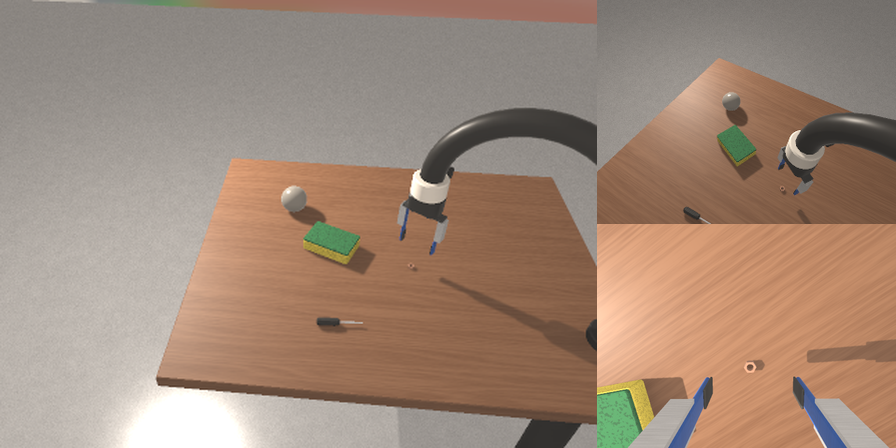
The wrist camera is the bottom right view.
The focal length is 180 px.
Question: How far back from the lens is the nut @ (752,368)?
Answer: Roughly 21.9 cm

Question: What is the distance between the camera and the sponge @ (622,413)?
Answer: Roughly 19.7 cm

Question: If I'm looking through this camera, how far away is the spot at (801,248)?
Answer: Roughly 20.0 cm

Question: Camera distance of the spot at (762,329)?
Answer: Roughly 21.5 cm

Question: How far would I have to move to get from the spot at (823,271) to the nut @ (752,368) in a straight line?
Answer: Roughly 13.8 cm

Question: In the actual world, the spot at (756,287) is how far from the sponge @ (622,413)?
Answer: Roughly 20.1 cm

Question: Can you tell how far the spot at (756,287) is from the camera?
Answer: Roughly 20.7 cm

